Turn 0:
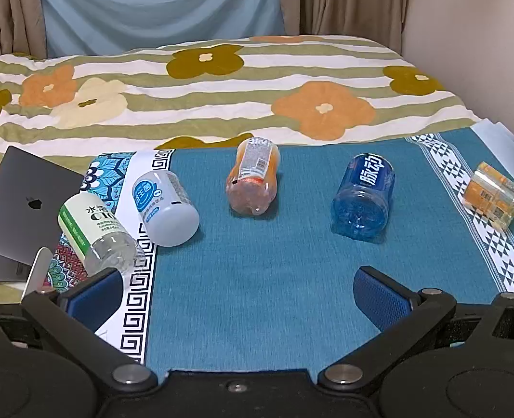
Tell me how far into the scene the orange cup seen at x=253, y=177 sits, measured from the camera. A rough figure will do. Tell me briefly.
Somewhere near 402 mm.

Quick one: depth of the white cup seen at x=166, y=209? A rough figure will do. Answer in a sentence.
The camera is 367 mm from the white cup seen at x=166, y=209.

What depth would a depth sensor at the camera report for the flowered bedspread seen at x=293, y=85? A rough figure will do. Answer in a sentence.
It's 1041 mm away.

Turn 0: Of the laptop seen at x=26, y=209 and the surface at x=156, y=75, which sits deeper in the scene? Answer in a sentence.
The surface at x=156, y=75 is more distant.

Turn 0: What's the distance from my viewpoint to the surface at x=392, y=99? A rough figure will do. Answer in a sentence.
The surface at x=392, y=99 sits about 987 mm away.

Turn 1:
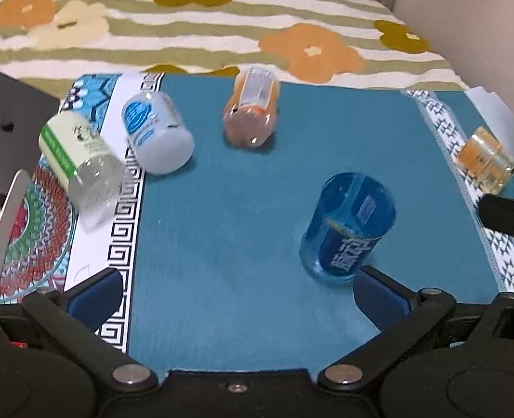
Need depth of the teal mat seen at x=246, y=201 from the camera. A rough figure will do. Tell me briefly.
Approximately 369 mm.

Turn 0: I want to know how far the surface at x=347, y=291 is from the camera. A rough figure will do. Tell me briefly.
Close to 364 mm.

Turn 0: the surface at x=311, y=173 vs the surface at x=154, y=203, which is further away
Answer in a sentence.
I'd go with the surface at x=311, y=173.

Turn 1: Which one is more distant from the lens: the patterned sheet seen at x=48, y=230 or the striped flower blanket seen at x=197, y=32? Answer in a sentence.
The striped flower blanket lies farther out.

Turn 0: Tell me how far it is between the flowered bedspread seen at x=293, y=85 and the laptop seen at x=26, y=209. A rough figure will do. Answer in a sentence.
I'd say 808 mm.

